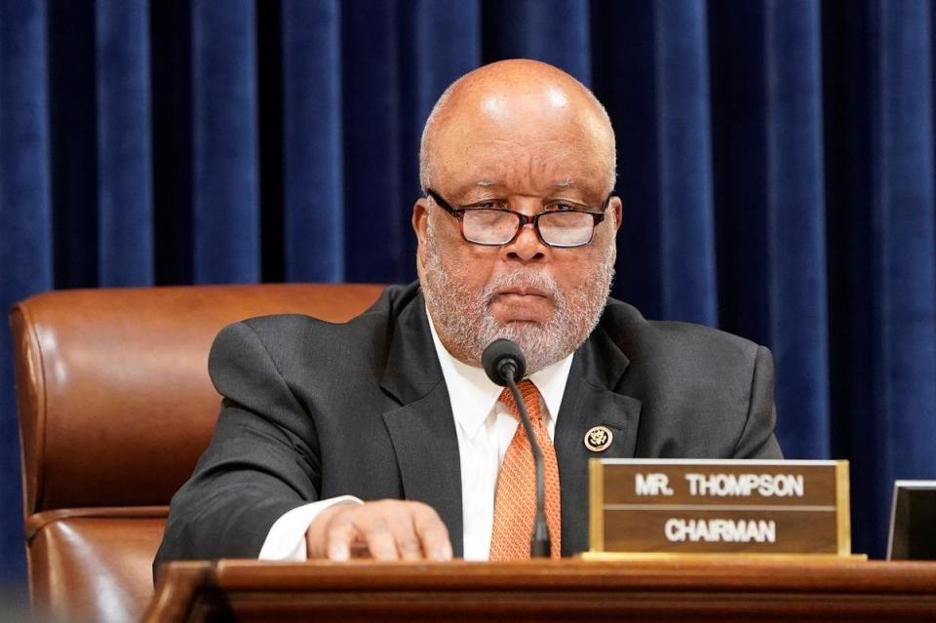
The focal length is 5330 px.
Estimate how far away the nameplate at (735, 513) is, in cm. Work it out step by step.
Opposite edges: (588, 505), (850, 508)
Real size across the line of sight ≈ 16.6 cm
Apparent size = √((850 - 588)² + (508 - 505)²) = 262 px
Depth = focal length × real size / apparent size = 5330 × 16.6 / 262 = 337.7 cm
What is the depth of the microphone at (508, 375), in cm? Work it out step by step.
Opposite edges: (495, 339), (551, 553)
Real size across the line of sight ≈ 14.7 cm
Apparent size = √((551 - 495)² + (553 - 339)²) = 221 px
Depth = focal length × real size / apparent size = 5330 × 14.7 / 221 = 354.5 cm
